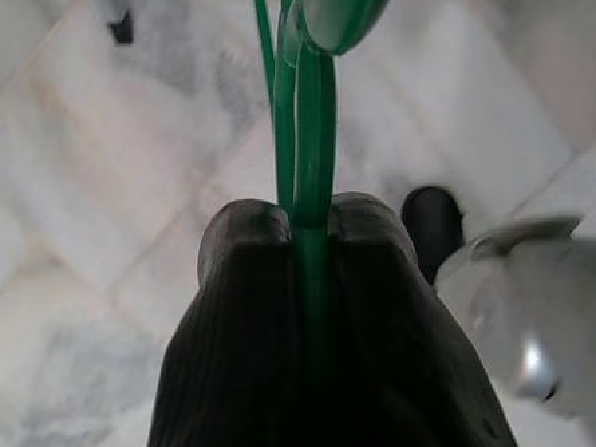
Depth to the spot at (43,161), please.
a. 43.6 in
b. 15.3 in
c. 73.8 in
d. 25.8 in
d. 25.8 in
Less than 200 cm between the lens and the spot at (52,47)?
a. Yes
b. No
a. Yes
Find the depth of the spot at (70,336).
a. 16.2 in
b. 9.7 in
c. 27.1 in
c. 27.1 in
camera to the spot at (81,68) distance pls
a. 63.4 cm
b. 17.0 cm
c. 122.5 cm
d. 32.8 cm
a. 63.4 cm
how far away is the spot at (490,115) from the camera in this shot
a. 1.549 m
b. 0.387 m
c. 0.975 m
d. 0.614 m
d. 0.614 m
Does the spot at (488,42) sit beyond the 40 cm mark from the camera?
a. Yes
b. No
a. Yes
